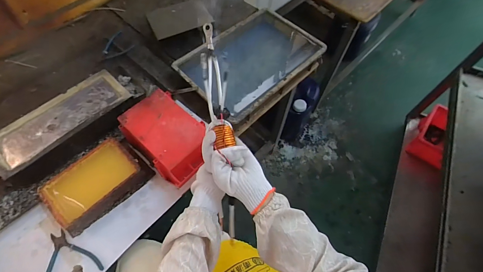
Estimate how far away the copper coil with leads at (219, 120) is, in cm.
49.1
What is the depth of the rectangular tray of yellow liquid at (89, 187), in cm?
64.0
